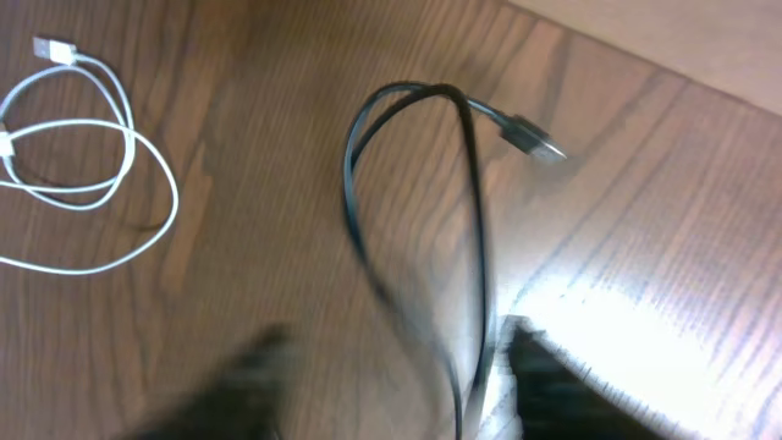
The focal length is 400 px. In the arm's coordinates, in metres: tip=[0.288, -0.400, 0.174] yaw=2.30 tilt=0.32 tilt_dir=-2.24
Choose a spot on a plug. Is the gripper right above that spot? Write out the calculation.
Plug: at (50, 49)
Where the gripper would land: (403, 239)
Offset right in the picture ~ -0.243 m
Offset up in the picture ~ 0.129 m
Picture right, in the arm's axes = (cos(yaw), sin(yaw)) = (cos(2.30), sin(2.30)) = (-0.666, 0.746)
Picture up, in the arm's axes = (-sin(yaw), cos(yaw)) = (-0.746, -0.666)
Move = offset right * picture right + offset up * picture up = -0.243 * (-0.666, 0.746) + 0.129 * (-0.746, -0.666) = (0.066, -0.267) m
Target = tip + move = (0.288, -0.400) + (0.066, -0.267) = (0.354, -0.667) m
Distance to move = sqrt(0.066**2 + (-0.267)**2) = 0.275 m
Lined up (within 0.02 m)? 0.275 >= 0.02, so no
